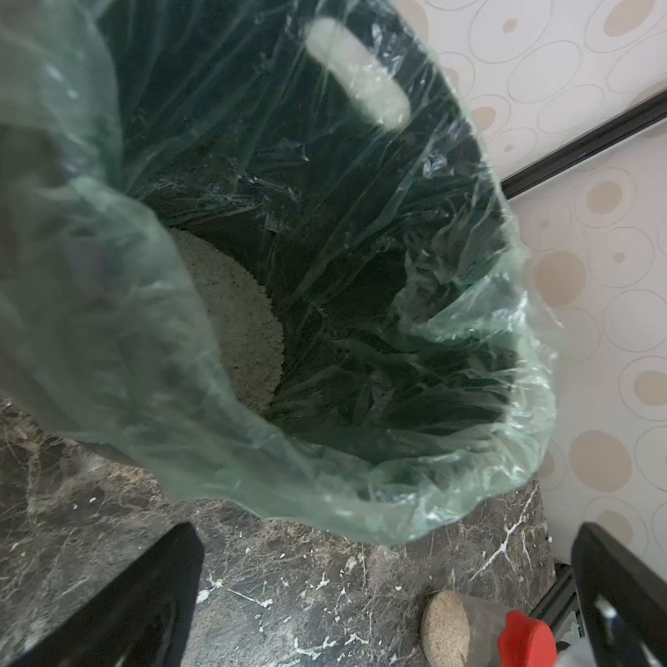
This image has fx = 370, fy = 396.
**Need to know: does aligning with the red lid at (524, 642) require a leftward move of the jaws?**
nope

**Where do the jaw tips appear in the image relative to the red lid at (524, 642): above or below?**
above

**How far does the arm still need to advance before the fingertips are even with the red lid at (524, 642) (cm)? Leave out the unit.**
12.7

